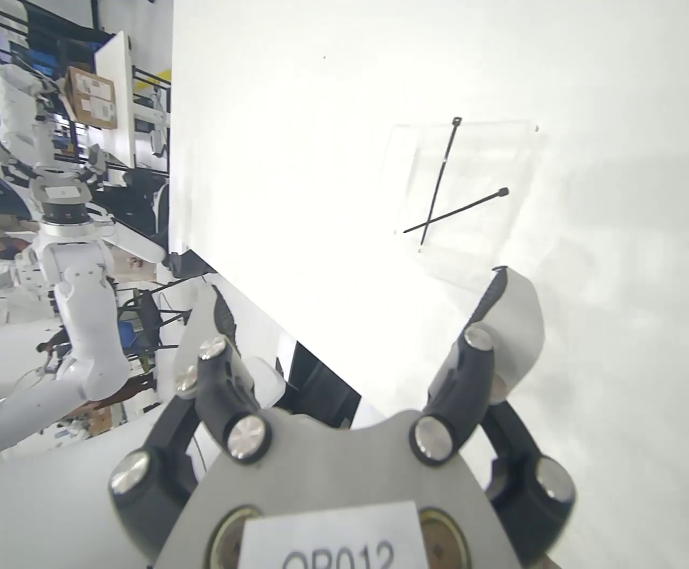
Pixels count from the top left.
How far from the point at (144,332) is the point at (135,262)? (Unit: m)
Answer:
0.793 m
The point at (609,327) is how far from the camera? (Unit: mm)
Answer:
153 mm
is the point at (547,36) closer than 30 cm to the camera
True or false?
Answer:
True
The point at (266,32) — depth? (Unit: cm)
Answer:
33.9 cm
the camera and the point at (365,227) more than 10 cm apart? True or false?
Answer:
True
